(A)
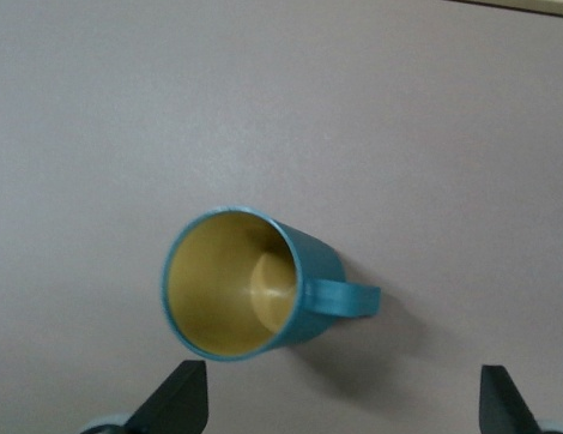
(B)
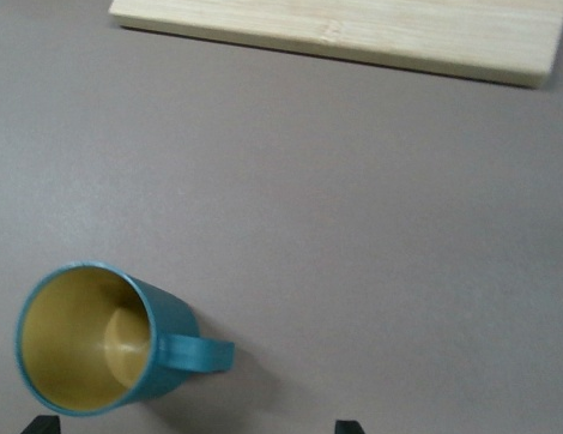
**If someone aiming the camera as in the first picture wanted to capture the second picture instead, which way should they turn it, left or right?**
Right.

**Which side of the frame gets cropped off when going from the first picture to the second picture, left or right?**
Left.

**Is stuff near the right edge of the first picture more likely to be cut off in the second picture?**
No.

